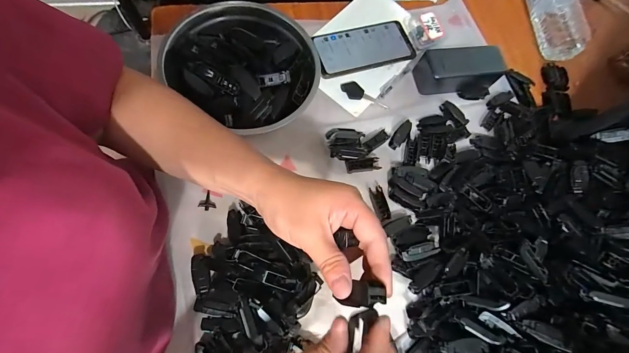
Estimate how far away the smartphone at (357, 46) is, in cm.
49.0
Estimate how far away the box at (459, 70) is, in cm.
47.9
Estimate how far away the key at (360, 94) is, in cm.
47.0
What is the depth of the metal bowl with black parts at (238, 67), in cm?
42.1
